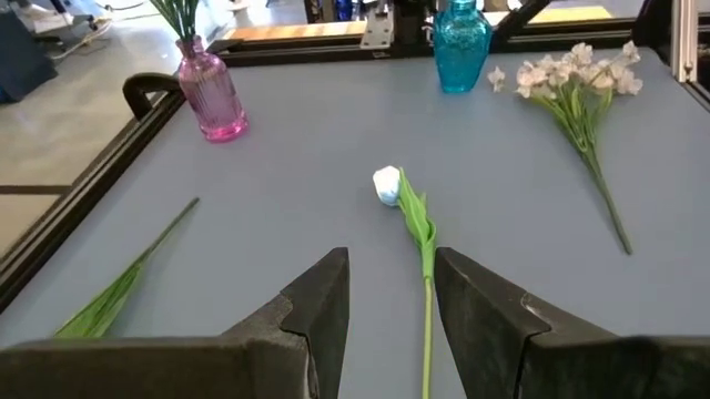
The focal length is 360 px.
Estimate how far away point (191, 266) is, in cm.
34.6
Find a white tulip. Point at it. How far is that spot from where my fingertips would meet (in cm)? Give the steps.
Where the fingertips would meet: at (391, 265), depth ≈ 11.0 cm
White tulip: at (387, 185), depth ≈ 35.7 cm
Ahead = object depth - fingertip depth = 35.7 - 11.0 = 24.7 cm
Right of the fingertips ≈ 1.9 cm
Down from the fingertips ≈ -3.6 cm
Straight-line distance = √(ahead² + right² + down²) = √(24.7² + 1.9² + (-3.6)²) = 25.0 cm
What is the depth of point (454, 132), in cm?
44.8
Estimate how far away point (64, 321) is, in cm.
31.6
